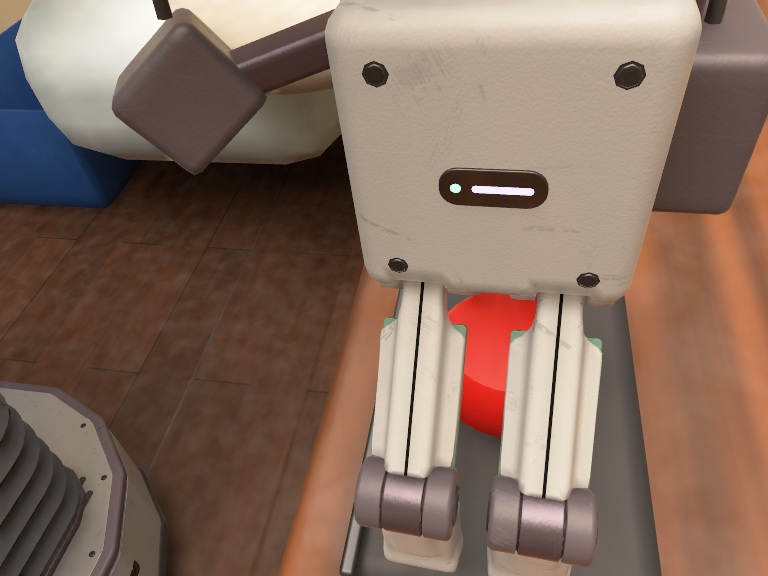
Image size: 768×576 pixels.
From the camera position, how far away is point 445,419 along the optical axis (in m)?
0.135

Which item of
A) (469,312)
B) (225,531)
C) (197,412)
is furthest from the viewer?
(197,412)

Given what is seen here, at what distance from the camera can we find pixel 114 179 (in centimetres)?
174.3

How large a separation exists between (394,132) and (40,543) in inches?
33.83

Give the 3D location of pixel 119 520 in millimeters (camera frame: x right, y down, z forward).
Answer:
(-364, 320, 811)

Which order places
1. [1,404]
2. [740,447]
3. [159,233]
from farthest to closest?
[159,233] > [1,404] > [740,447]

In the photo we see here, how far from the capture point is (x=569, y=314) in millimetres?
125

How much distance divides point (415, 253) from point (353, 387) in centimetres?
22.5

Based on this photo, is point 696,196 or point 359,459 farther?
point 359,459

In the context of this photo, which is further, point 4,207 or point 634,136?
point 4,207

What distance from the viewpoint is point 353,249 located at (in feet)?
4.978

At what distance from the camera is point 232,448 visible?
115.6cm

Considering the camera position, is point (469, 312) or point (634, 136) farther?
point (469, 312)

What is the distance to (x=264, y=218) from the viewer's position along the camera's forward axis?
1635 millimetres

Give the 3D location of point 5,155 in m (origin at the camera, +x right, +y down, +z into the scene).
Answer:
(-1.054, -0.369, 1.638)

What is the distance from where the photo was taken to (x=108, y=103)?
1243 mm

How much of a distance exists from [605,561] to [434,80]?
19.4 centimetres

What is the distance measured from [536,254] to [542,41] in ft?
0.135

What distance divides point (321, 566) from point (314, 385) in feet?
3.220

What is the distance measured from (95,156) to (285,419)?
0.998 m

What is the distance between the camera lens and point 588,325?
288 millimetres

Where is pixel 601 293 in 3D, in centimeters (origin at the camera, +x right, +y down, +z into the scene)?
(4.3, 0.1, 11.7)

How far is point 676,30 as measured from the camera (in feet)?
0.262
